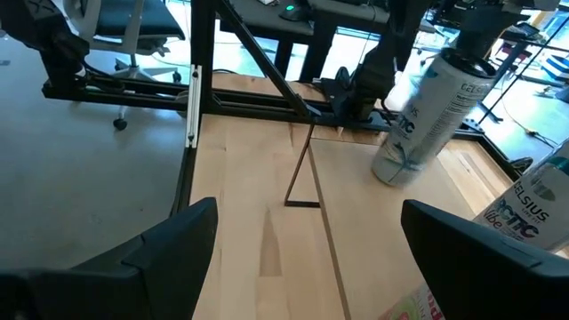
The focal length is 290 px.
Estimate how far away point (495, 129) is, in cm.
276.0
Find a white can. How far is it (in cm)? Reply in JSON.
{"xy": [426, 110], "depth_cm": 29.4}
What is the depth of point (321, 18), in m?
0.93
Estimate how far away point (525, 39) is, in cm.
236.4
